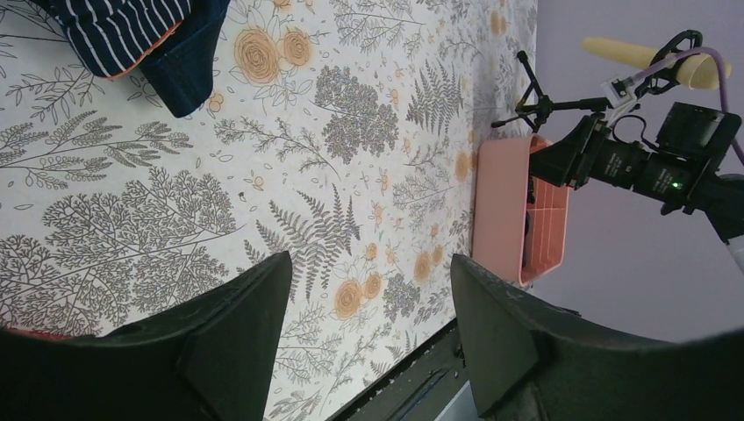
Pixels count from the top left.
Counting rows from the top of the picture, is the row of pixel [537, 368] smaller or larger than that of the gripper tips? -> larger
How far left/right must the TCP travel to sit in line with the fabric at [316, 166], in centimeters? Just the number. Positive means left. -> 4.9
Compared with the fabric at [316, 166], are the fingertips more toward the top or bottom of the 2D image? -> bottom
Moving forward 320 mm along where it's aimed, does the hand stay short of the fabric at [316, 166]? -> no
